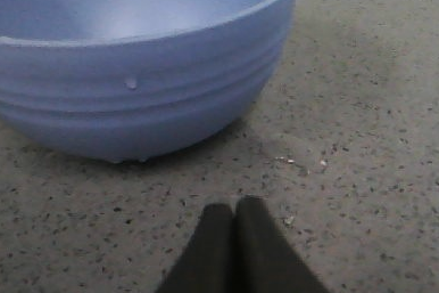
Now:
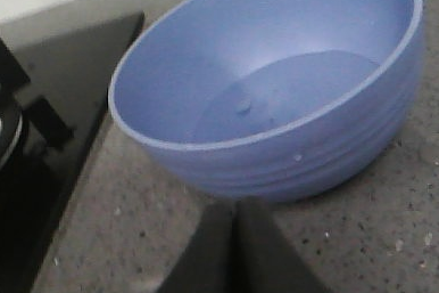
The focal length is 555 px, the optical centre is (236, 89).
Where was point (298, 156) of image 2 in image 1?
[132, 82]
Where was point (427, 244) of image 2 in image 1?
hidden
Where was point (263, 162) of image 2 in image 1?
[89, 80]
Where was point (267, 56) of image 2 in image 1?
[132, 29]
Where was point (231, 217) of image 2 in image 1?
on the gripper
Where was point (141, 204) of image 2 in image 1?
out of view
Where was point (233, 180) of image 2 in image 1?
[48, 101]
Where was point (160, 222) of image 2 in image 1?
out of view
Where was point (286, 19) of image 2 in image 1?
out of view
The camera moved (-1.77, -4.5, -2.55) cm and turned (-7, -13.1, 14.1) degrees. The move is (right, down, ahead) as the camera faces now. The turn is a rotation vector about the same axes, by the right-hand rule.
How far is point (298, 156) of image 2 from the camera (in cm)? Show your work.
Same point in image 1: (132, 82)
Lens distortion: small
Without the rotation = (132, 82) rotated by (7, 13.1, -14.1) degrees = (252, 25)
Disparity in y = 25 − 156 = -131 px
Pixels from centre = 25 − 89 = -64 px
Depth = (focal length × move down − pixels from centre × move ahead) / disparity = (555 × (-4.5) − (-64) × (-2.55)) / (-131) = (-2497.5 − 163.2) / (-131) = -2660.7 / (-131) = 20.3 cm
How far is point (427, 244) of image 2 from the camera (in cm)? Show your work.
Same point in image 1: hidden, so can't triangulate
Depth by eye ≈ 22.6 cm
